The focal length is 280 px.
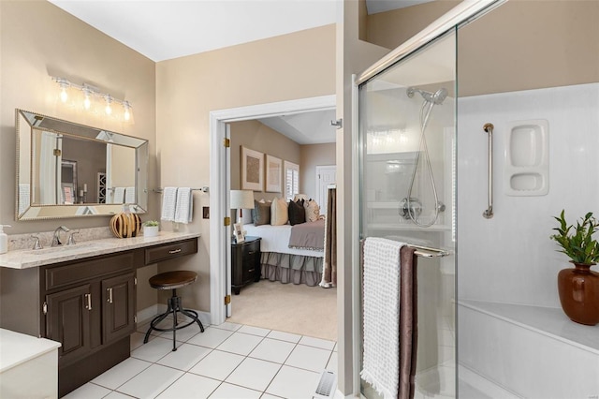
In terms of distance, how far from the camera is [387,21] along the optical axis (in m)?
2.30

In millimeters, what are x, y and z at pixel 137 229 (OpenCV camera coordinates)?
(-1563, 284, 2699)

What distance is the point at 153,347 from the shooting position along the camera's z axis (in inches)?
93.8

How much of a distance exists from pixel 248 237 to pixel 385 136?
303 centimetres

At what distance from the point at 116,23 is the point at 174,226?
6.23 ft

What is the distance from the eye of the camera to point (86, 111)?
7.86ft

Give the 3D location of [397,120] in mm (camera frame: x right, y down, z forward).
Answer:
(528, -427, 1516)

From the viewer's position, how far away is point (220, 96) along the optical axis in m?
2.79

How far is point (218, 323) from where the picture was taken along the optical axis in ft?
9.20

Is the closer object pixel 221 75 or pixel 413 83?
pixel 413 83

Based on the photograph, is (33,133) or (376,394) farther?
(33,133)

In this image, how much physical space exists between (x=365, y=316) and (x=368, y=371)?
0.27 meters

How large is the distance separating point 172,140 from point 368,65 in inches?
85.5

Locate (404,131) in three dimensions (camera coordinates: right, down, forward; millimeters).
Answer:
(551, -355, 1468)

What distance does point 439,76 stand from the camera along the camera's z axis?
1.23m

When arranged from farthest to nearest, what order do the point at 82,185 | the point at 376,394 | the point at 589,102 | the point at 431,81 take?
the point at 82,185 → the point at 589,102 → the point at 376,394 → the point at 431,81

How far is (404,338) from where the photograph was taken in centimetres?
121

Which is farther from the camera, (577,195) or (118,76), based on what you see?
(118,76)

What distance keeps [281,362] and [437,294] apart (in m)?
1.43

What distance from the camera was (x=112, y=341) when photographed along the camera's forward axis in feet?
6.66

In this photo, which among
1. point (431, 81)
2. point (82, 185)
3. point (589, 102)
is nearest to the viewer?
point (431, 81)

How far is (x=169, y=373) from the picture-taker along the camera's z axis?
2.01 metres

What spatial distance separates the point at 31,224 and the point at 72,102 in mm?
1005
